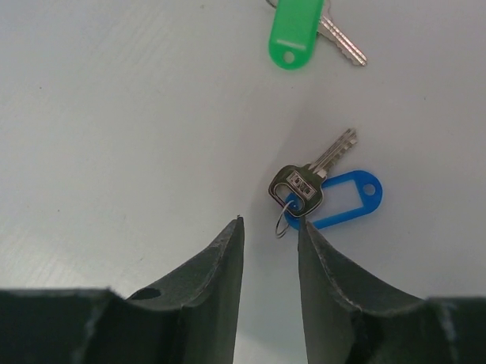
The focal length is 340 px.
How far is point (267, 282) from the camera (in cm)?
16.4
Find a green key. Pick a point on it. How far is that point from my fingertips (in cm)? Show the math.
Where the fingertips would meet: at (269, 228), depth ≈ 14.9 cm
Green key: at (292, 47), depth ≈ 16.7 cm
Ahead = object depth − fingertip depth = 16.7 − 14.9 = 1.8 cm
Right of the fingertips ≈ 1.1 cm
Down from the fingertips ≈ -8.7 cm
Straight-line distance = √(ahead² + right² + down²) = √(1.8² + 1.1² + (-8.7)²) = 9.0 cm
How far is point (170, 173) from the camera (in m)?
0.165
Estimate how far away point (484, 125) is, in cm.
17.6
